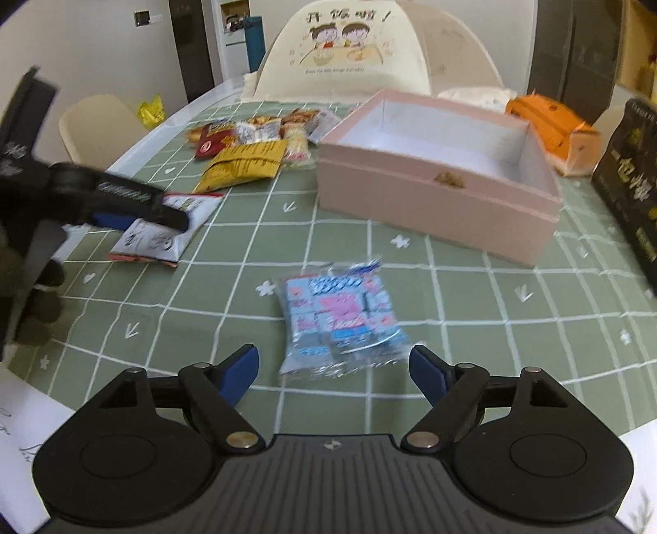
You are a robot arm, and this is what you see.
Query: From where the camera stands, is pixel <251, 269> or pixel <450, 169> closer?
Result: Pixel <450, 169>.
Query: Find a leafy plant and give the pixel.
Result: Not in frame.
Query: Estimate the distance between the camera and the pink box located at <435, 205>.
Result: Roughly 8.8 in.
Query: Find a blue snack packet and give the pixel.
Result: <340, 316>
